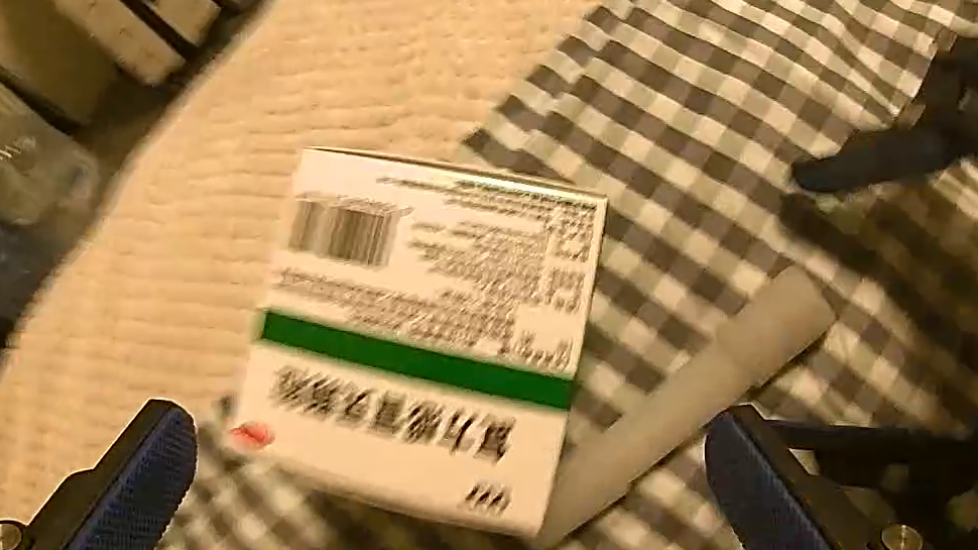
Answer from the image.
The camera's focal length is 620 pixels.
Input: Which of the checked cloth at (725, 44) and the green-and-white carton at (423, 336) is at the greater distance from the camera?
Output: The checked cloth, it's more distant.
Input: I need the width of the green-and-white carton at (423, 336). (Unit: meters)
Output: Around 0.071 m, I'd say.
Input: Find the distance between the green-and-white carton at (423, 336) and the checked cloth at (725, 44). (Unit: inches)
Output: Somewhere around 6.5 in.
